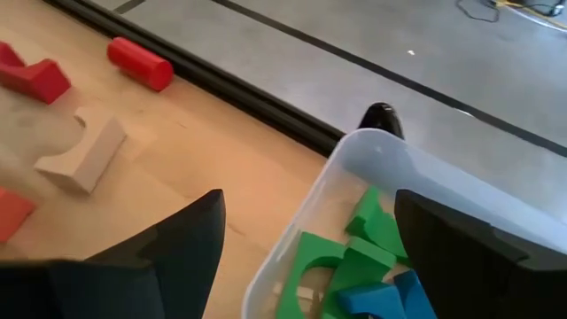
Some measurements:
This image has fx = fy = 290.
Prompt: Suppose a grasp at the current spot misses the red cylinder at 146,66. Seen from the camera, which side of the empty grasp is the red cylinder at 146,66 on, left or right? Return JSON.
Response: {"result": "left"}

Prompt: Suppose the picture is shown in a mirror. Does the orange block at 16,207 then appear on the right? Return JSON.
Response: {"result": "yes"}

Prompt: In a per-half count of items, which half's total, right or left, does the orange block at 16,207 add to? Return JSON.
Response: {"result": "left"}

